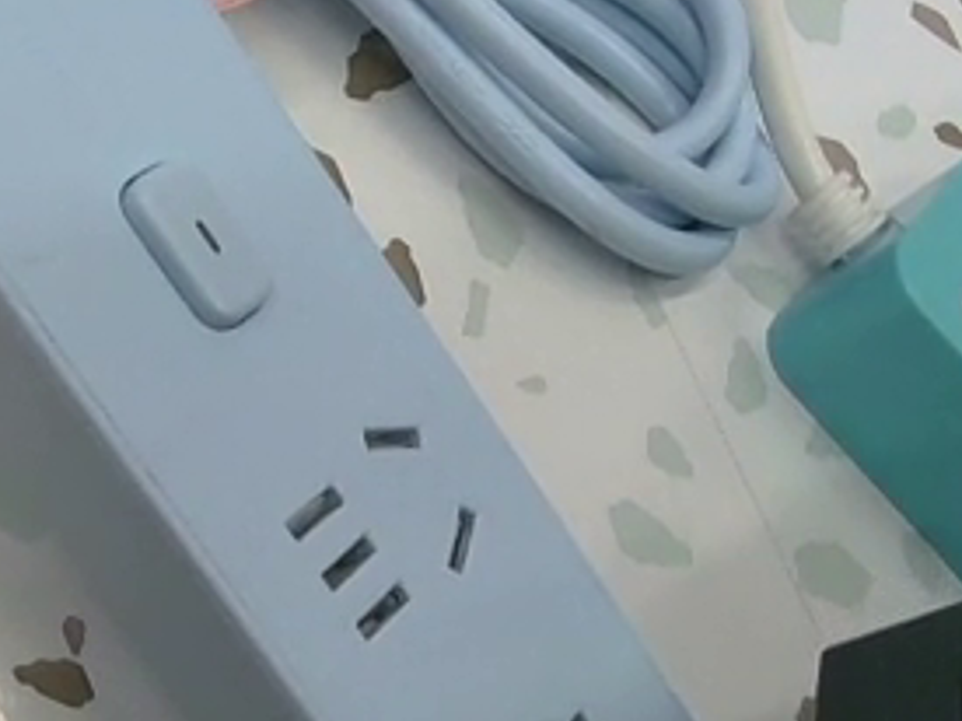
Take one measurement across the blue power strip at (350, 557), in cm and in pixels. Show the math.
Real size: about 4.7 cm
Edges: (161, 691), (510, 446)
Size in pixels = sqrt((510 - 161)^2 + (691 - 446)^2) = 426 px
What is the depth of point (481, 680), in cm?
14.7
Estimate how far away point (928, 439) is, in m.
0.222
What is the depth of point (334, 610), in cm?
13.9
